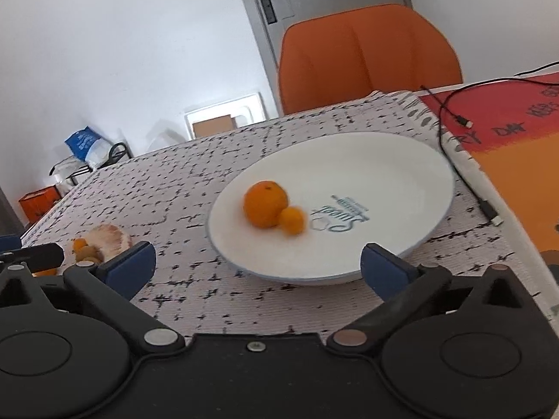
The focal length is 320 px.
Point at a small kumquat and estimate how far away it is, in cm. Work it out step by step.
Pixel: (293, 220)
Edge pixels: (292, 206), (292, 235)
Apparent span = 235 − 206 = 29 px
Real span ≈ 2.4 cm
Distance = focal length × real span ÷ apparent span = 320 × 2.4 ÷ 29 = 26.5 cm
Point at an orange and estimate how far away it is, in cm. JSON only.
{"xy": [265, 204], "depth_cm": 27.4}
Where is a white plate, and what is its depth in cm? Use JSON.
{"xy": [398, 168], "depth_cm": 27.8}
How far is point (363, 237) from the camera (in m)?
0.237
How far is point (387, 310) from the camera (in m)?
0.064
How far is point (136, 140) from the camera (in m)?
1.996
